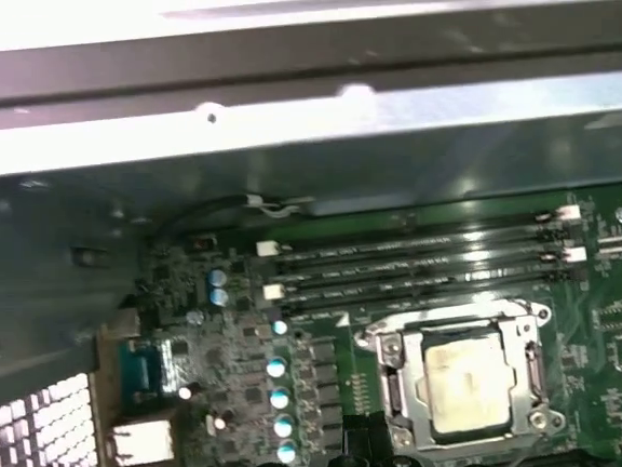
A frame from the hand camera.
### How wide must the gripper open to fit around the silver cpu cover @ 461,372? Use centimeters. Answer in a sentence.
The silver cpu cover @ 461,372 measures 8.1 centimeters across.

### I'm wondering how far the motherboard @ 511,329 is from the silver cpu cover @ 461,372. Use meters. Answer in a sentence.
Measured point to point, the silver cpu cover @ 461,372 and the motherboard @ 511,329 are 0.033 meters apart.

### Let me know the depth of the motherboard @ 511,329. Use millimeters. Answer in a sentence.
Looking through the camera, the motherboard @ 511,329 is about 213 millimeters away.

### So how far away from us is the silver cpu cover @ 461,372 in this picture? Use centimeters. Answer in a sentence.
In this image, the depth of the silver cpu cover @ 461,372 is roughly 21.0 centimeters.

